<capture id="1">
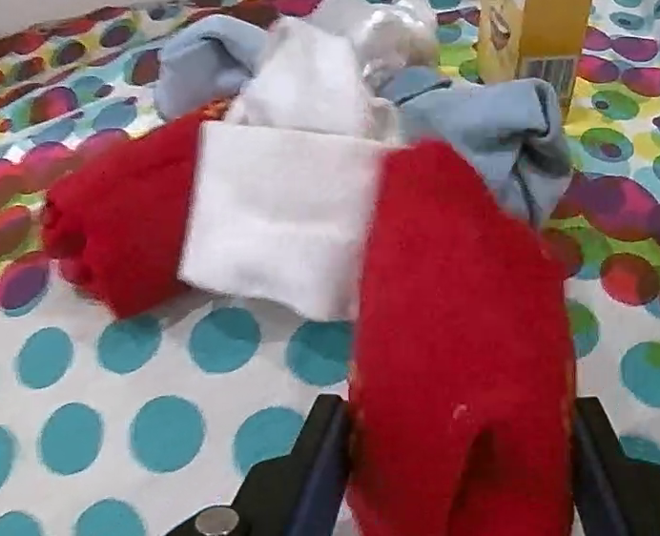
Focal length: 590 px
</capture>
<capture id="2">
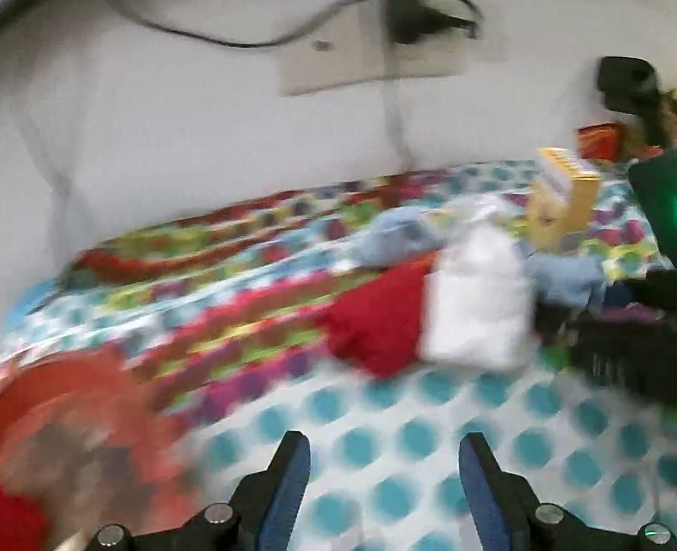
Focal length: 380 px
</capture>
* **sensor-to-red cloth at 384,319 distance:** 211 mm.
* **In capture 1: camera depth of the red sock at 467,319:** 99 mm.
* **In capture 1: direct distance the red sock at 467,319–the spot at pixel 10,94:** 324 mm.
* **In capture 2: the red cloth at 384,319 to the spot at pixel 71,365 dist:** 242 mm.
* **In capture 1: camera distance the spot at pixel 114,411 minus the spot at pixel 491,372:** 80 mm.
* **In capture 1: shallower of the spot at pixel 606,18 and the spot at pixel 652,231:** The spot at pixel 652,231.
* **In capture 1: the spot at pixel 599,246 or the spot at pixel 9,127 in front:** The spot at pixel 599,246.
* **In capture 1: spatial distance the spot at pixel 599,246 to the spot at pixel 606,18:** 197 mm.
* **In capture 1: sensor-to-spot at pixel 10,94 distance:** 308 mm.
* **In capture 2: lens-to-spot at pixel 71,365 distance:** 240 mm.
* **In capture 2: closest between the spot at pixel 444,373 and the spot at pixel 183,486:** The spot at pixel 183,486.
